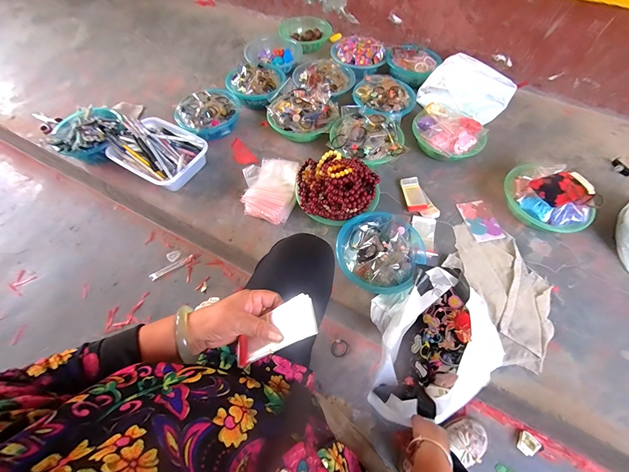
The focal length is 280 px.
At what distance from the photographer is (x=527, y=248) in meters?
0.822

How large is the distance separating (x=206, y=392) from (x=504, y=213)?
958 millimetres

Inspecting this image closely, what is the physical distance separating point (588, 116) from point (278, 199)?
4.413 ft

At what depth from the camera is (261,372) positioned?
43.4 cm

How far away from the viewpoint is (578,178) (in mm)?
794

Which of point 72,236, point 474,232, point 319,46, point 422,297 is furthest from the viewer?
point 319,46

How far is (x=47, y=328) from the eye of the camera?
36.42 inches

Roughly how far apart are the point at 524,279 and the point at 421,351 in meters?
0.391

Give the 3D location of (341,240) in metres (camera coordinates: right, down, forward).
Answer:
(0.074, 0.013, 0.761)

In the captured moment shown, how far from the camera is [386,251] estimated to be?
2.349ft

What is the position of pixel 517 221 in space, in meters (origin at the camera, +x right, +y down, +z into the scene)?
(0.628, -0.045, 0.867)

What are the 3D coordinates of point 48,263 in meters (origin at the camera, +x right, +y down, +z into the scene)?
(-0.967, 0.101, 1.020)

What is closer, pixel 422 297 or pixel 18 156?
pixel 422 297

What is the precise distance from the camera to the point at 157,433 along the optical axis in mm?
208

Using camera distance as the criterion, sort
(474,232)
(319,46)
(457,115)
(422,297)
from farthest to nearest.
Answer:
(319,46), (457,115), (474,232), (422,297)

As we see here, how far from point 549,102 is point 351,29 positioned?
3.078ft

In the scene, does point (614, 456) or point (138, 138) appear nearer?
point (614, 456)

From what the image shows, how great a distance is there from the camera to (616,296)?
75.5 cm

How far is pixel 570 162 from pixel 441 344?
919 millimetres

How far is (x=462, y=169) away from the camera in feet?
3.173

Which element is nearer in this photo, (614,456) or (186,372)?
(186,372)

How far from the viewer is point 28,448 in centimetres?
17.7

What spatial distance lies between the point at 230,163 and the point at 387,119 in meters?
0.559
